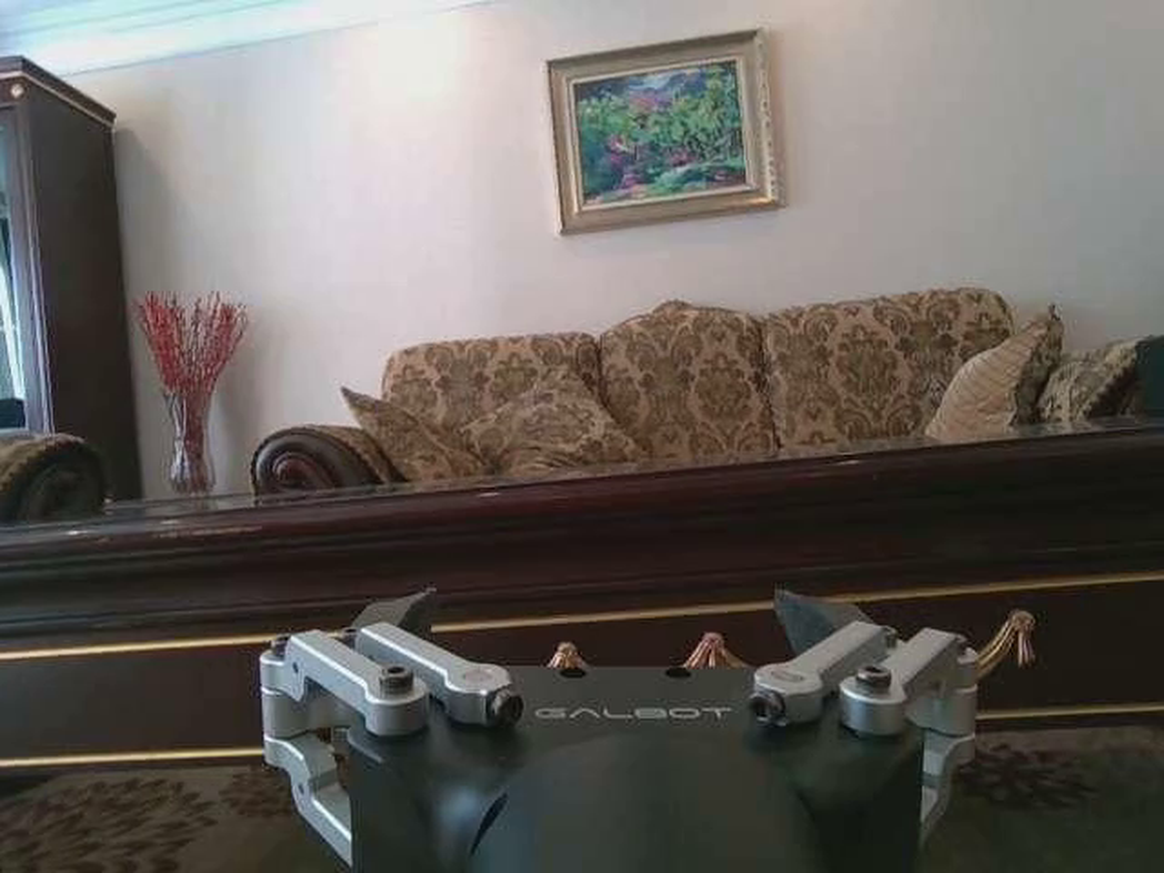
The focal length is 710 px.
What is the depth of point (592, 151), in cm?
256.5
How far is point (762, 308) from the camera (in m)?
2.501
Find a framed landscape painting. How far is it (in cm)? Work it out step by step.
Pixel: (661, 126)
Edges: (556, 145), (770, 118)
Span in pixels = √((770 - 556)² + (145 - 118)²) = 216 px
Real span ≈ 76.5 cm
Depth = focal length × real span / span in pixels = 710 × 76.5 / 216 = 251.5 cm
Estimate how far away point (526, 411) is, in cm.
211.2
